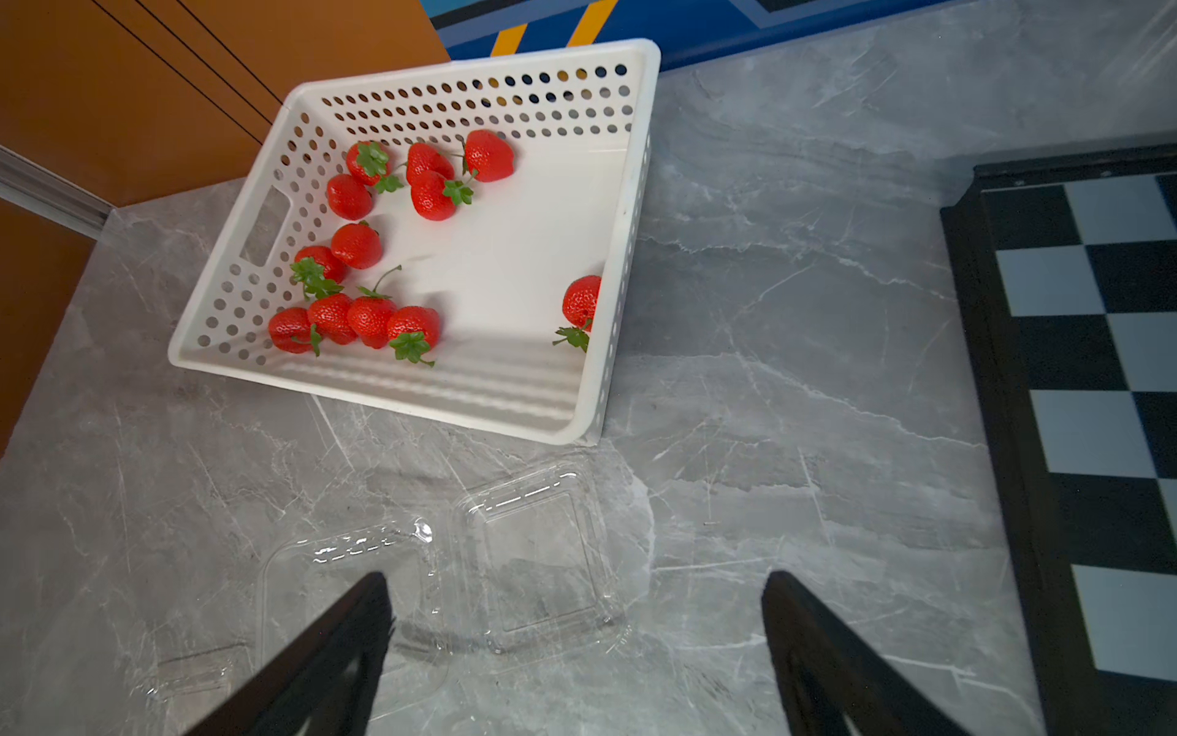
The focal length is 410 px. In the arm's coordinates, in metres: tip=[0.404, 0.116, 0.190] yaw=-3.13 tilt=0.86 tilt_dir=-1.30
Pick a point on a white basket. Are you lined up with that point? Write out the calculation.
White basket: at (545, 228)
Where the gripper would land, going straight down: (660, 554)
Gap right in the image ~ -0.084 m
Gap up in the image ~ 0.238 m
Image right, in the arm's axes = (cos(yaw), sin(yaw)) = (cos(-3.13), sin(-3.13)) = (-1.000, -0.012)
Image up, in the arm's axes = (-sin(yaw), cos(yaw)) = (0.012, -1.000)
Move = gap right * image right + gap up * image up = -0.084 * (-1.000, -0.012) + 0.238 * (0.012, -1.000) = (0.087, -0.237) m
New position = tip + move = (0.404, 0.116) + (0.087, -0.237) = (0.491, -0.121) m
Length of the move = sqrt(0.087**2 + (-0.237)**2) = 0.252 m
Lined up (within 0.02 m)? 0.252 >= 0.02, so no
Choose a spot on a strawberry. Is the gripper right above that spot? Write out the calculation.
Strawberry: at (349, 200)
Where the gripper would land, going straight down: (660, 554)
Gap right in the image ~ -0.282 m
Gap up in the image ~ 0.289 m
Image right, in the arm's axes = (cos(yaw), sin(yaw)) = (cos(-3.13), sin(-3.13)) = (-1.000, -0.012)
Image up, in the arm's axes = (-sin(yaw), cos(yaw)) = (0.012, -1.000)
Move = gap right * image right + gap up * image up = -0.282 * (-1.000, -0.012) + 0.289 * (0.012, -1.000) = (0.285, -0.286) m
New position = tip + move = (0.404, 0.116) + (0.285, -0.286) = (0.689, -0.170) m
Length of the move = sqrt(0.285**2 + (-0.286)**2) = 0.404 m
Lined up (within 0.02 m)? 0.404 >= 0.02, so no
